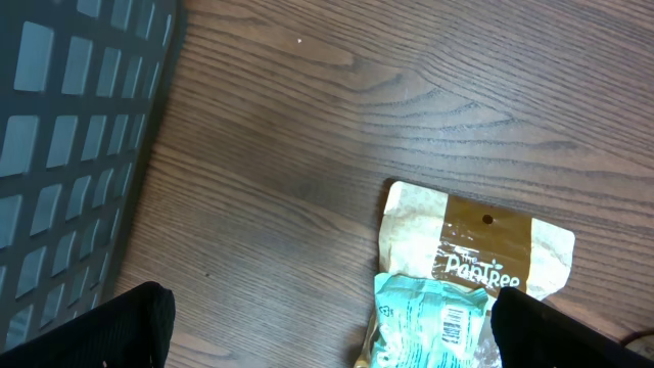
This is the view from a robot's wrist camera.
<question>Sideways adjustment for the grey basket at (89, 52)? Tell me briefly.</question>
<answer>From here, 10.9 cm left.</answer>
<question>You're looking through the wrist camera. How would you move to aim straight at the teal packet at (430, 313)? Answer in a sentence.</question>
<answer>The move is 7.4 cm right and 11.4 cm down.</answer>
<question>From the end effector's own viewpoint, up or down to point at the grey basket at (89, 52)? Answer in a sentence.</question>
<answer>The answer is up.</answer>
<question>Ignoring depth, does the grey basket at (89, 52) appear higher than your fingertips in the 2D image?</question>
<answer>Yes.</answer>
